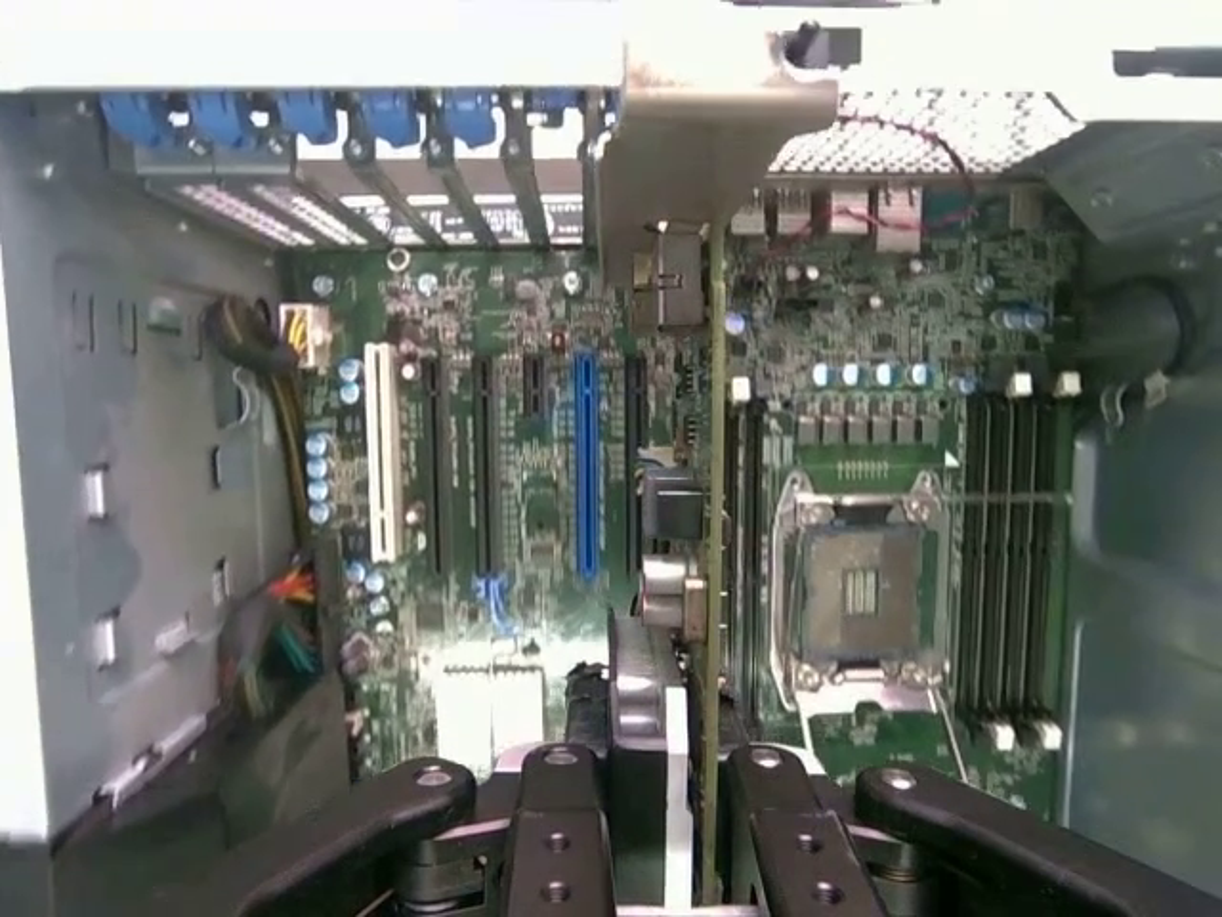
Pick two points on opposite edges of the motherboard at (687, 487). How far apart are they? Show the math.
Real span: about 31.1 cm
Edges: (308, 473), (1056, 501)
Apparent span = sqrt((1056 - 308)^2 + (501 - 473)^2) = 749 px
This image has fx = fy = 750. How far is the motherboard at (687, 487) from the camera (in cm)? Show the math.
Depth = focal length * real span / apparent span = 750 * 31.1 / 749 = 31.1 cm
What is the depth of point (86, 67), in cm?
15.2
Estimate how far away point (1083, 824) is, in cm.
31.5
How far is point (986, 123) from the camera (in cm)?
21.9
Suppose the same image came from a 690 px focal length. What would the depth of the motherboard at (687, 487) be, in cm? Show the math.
Depth = focal length * real span / apparent span = 690 * 31.1 / 749 = 28.7 cm
